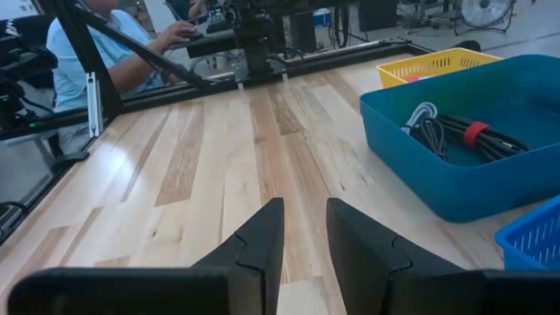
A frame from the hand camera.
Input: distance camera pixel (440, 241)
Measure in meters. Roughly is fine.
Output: 0.25
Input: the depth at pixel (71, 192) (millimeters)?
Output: 429
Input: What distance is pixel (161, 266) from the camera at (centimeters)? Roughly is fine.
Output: 28
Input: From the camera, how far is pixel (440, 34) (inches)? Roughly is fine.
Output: 151
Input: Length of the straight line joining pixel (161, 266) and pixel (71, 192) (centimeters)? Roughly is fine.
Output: 25
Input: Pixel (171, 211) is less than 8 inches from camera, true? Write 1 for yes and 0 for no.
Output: 0
